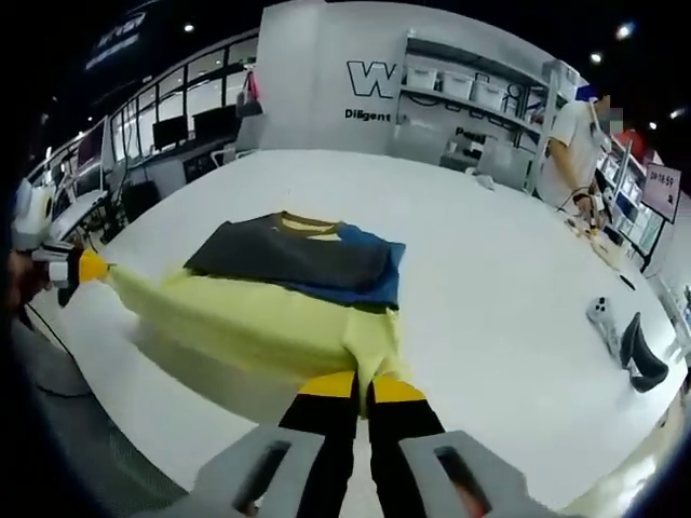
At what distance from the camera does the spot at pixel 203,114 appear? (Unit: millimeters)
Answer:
About 2294 mm.
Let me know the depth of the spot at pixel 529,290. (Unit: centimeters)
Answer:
About 31.9 cm.
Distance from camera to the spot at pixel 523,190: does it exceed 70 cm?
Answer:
Yes.
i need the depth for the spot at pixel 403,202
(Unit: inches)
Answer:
About 21.0 in.
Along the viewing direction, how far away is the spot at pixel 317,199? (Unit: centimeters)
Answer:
About 50.9 cm.
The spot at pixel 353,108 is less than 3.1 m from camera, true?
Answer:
Yes.
